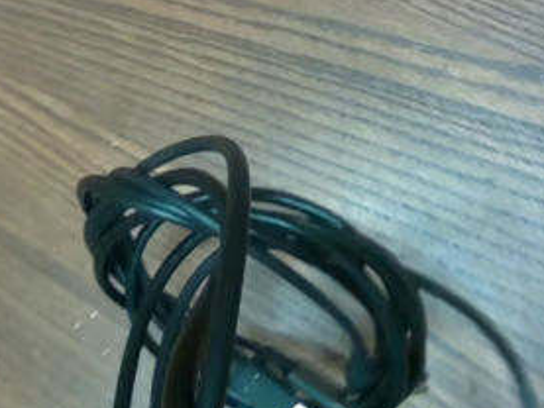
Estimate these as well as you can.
What's the 3D distance pixel (x=393, y=324) to pixel (x=527, y=118)? Reply in plain English.
Just about 112 mm.
Give me the range from the camera to pixel (x=230, y=138). Reply in plain English.
Somewhere near 319 mm.
please estimate depth for pixel (x=18, y=324)
Reply in plain English.
The depth is 320 mm.
Pixel (x=124, y=26) is how far from the camera? Reply in plain English.
Pixel (x=124, y=26) sits about 335 mm away.
From this vantage point, how far off is pixel (x=95, y=283)? Reply in plain English.
It's 317 mm away.
Looking at this photo, what's the depth of pixel (x=527, y=118)? Reply in plain English.
Roughly 302 mm from the viewpoint.
Tell me how far into the scene pixel (x=393, y=324) sits, measured from the camera. Reply in plain English.
Close to 281 mm.
